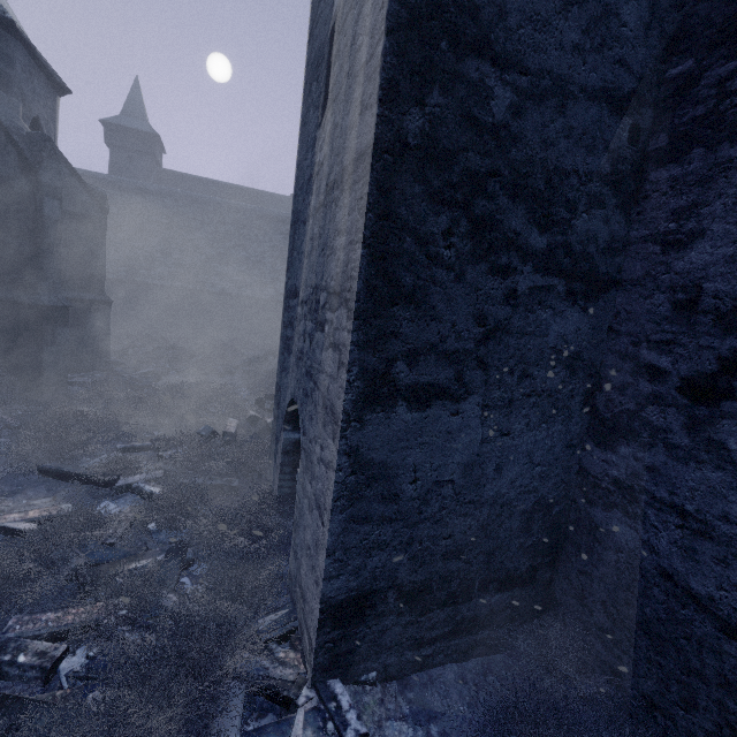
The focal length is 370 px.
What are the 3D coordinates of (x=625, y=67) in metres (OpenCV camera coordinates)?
(2.03, -2.37, 2.90)

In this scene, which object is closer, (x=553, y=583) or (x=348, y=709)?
(x=348, y=709)

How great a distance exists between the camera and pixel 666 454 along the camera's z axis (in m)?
2.85

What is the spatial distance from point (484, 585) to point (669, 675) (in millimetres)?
1367

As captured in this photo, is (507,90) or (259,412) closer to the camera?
(507,90)

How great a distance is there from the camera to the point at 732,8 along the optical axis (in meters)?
2.64

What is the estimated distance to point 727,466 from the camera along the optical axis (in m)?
2.50

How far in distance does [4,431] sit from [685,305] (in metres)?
10.0

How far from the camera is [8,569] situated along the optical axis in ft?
11.1

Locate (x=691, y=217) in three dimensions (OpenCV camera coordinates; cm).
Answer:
(245, -115, 280)

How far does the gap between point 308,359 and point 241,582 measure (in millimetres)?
2401

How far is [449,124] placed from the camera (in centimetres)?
247

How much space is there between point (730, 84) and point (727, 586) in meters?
3.49

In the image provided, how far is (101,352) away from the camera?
11094 millimetres

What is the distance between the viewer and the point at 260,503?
16.5 ft

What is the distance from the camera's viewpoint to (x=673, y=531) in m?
2.78

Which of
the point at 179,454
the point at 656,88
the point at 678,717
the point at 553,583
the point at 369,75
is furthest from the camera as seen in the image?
the point at 179,454

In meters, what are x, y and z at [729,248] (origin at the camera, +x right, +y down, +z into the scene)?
(2.52, -0.84, 2.57)

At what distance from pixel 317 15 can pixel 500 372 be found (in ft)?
15.9

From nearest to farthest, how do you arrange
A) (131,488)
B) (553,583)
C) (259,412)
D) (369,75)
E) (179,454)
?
(369,75), (553,583), (131,488), (179,454), (259,412)

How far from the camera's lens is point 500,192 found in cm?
270

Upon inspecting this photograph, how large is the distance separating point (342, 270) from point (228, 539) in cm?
357

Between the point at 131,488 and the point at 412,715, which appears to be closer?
the point at 412,715
